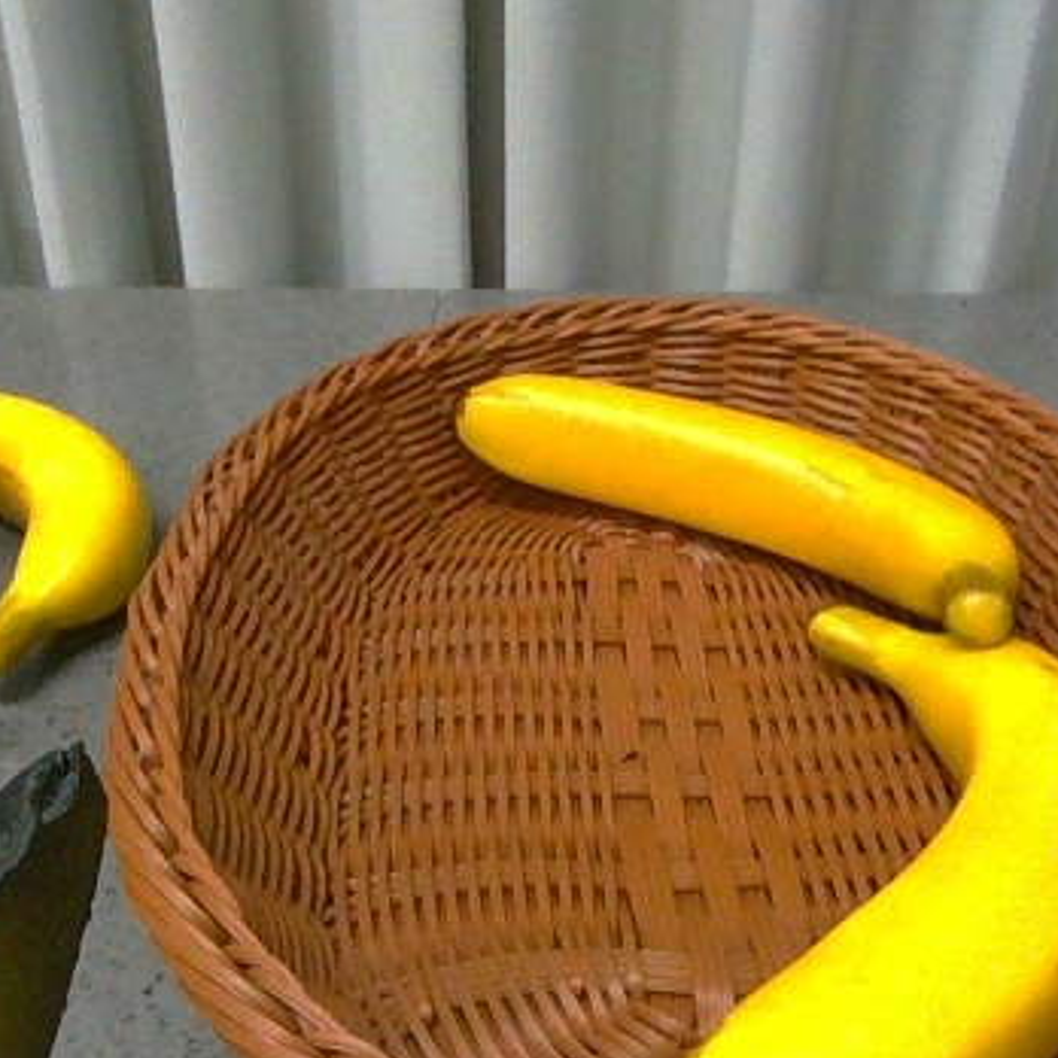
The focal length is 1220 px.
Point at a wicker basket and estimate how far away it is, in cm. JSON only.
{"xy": [494, 773], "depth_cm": 31.3}
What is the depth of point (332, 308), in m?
0.627
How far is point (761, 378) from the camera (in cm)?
43.1
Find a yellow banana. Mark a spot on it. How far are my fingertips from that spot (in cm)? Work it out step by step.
Where the fingertips would meet: at (552, 770), depth: about 10.0 cm
Yellow banana: at (791, 490), depth: about 37.0 cm
Ahead = object depth - fingertip depth = 37.0 - 10.0 = 27.0 cm
Right of the fingertips: about 9.4 cm
Down from the fingertips: about -2.5 cm
Distance = sqrt(ahead^2 + right^2 + down^2) = sqrt(27.0^2 + 9.4^2 + (-2.5)^2) = 28.7 cm
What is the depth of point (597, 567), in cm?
39.5
